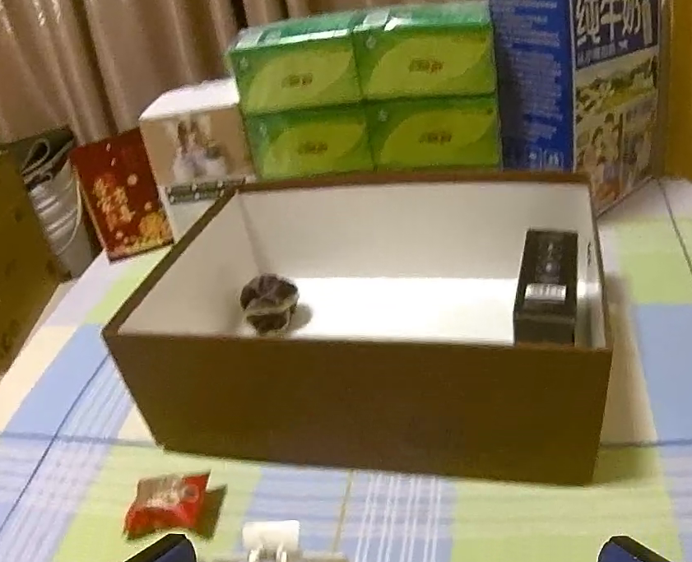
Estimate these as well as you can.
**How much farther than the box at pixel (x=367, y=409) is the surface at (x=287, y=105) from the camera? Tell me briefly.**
25.2 centimeters farther.

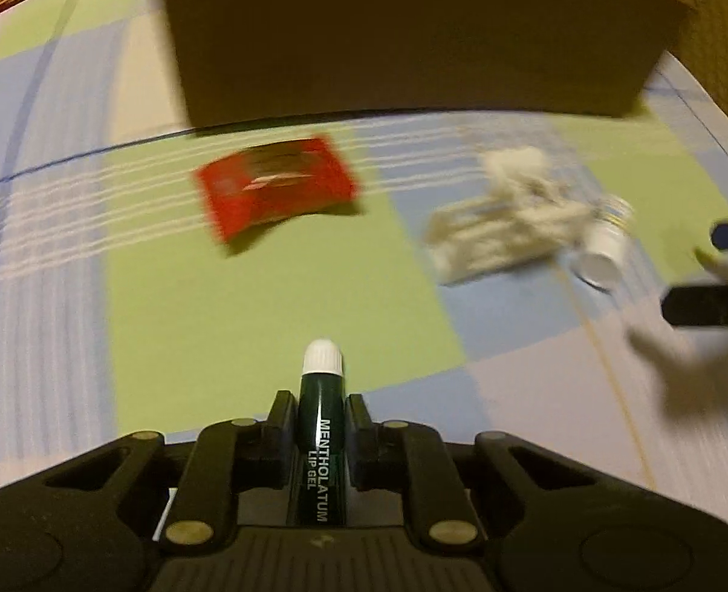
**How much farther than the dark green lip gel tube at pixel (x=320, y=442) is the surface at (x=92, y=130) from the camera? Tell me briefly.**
10.0 centimeters farther.

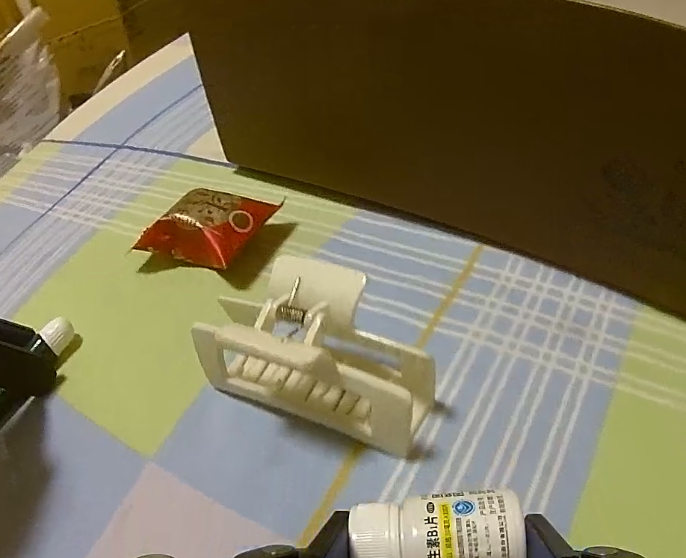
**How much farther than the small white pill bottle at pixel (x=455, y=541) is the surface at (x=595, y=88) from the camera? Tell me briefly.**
5.0 centimeters farther.

